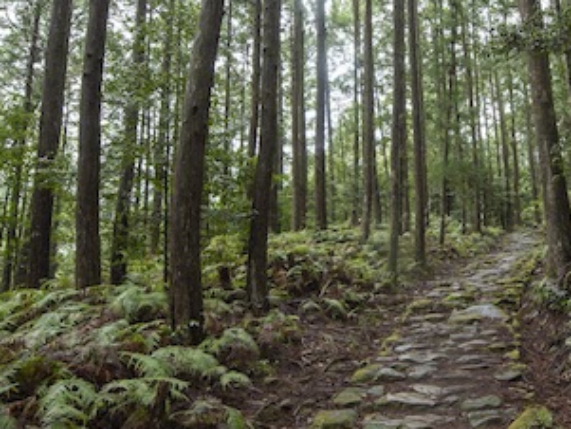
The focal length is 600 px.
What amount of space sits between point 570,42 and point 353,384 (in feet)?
19.3

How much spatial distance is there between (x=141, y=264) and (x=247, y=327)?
12.3ft

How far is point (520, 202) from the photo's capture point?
3368 cm

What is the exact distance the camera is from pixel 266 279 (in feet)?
31.5

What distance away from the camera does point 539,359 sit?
6.81 metres

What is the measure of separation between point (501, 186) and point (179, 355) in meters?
27.4

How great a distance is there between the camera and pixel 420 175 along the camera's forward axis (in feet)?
48.7

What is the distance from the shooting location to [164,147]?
990cm

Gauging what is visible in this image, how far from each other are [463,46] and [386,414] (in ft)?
61.4

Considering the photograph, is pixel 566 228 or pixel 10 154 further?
pixel 10 154

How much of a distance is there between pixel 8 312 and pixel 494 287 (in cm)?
801

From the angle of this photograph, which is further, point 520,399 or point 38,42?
point 38,42

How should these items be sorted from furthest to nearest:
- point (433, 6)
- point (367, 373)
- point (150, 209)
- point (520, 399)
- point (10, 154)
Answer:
1. point (433, 6)
2. point (150, 209)
3. point (10, 154)
4. point (367, 373)
5. point (520, 399)

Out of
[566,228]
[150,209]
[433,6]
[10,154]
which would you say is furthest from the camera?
[433,6]

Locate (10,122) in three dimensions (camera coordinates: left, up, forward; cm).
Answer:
(452, 152, 1180)

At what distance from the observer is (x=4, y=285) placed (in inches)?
743

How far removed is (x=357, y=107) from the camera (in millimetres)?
25987

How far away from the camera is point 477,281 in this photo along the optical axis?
12.4m

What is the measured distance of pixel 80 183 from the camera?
10199mm

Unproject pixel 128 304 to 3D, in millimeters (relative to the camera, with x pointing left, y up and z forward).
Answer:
(1757, -1097, 7606)

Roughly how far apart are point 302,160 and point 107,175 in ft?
25.6

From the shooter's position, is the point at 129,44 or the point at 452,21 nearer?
the point at 129,44

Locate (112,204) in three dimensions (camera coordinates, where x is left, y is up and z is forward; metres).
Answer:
(3.13, 0.14, 12.58)
